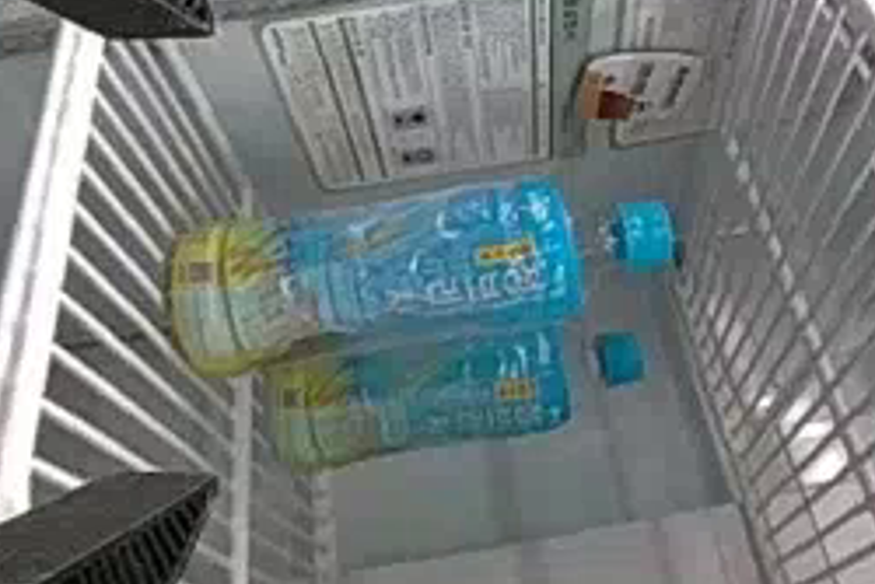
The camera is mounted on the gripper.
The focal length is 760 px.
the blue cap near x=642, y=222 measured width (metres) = 0.024
